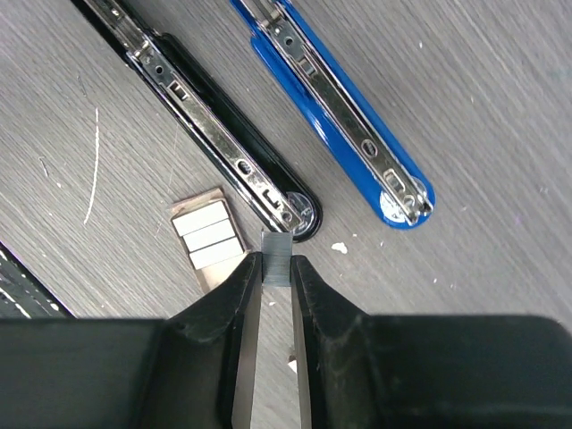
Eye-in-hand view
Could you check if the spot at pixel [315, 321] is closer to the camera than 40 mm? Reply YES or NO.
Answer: NO
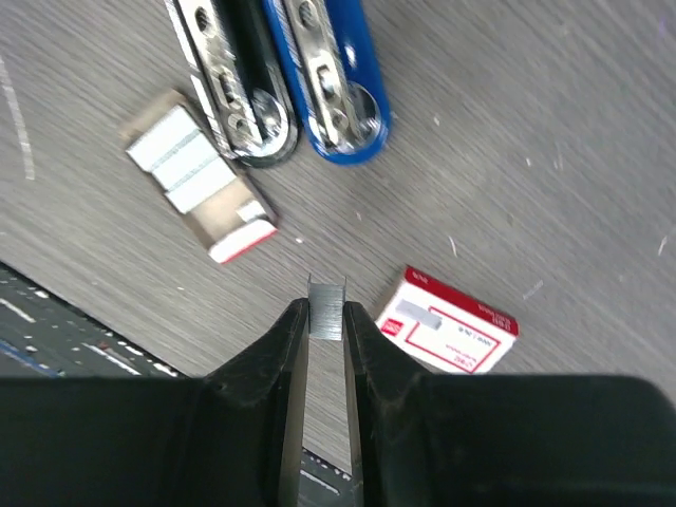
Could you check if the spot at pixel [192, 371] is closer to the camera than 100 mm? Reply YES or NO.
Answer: NO
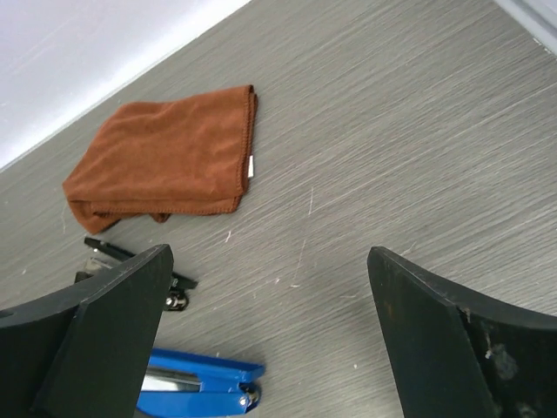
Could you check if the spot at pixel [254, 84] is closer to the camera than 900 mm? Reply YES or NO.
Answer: YES
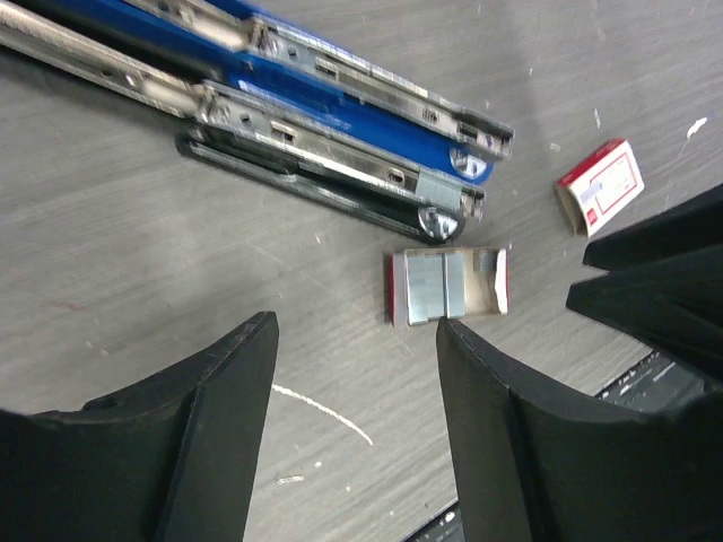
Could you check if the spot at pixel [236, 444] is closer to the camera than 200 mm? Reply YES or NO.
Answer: YES
